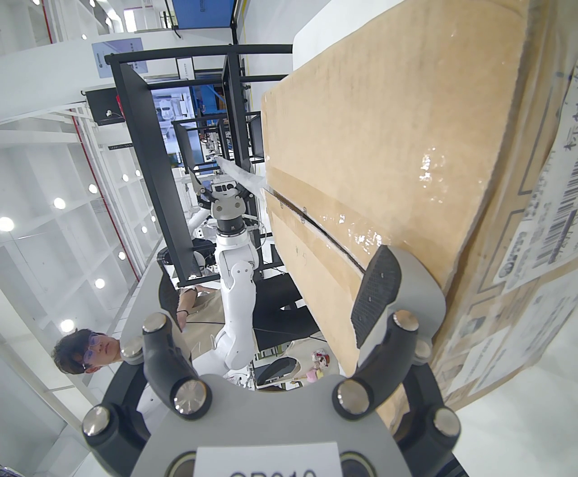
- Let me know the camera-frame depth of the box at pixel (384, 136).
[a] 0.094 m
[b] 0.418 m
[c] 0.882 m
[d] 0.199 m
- [a] 0.094 m
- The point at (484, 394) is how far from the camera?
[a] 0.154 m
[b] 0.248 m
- [a] 0.154 m
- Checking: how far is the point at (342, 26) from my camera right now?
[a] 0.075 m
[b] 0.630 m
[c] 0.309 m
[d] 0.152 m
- [c] 0.309 m
